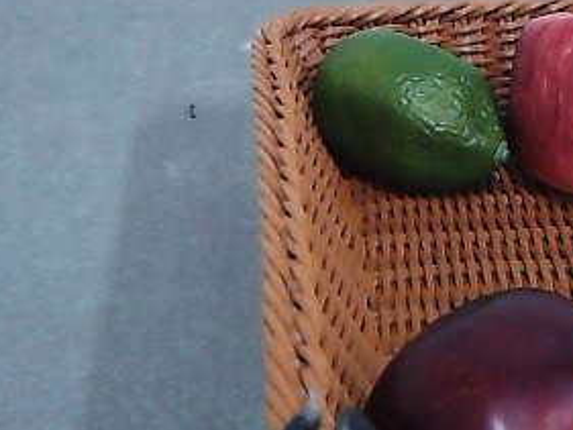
distance from camera to the spot at pixel 571,390 (mm) = 197
the spot at pixel 176,88 depth (mm) = 496
sensor-to-spot at pixel 62,257 distance (mm) = 368
depth of the spot at pixel 412,66 (mm) = 352
range to the spot at pixel 366,86 (mm) = 353
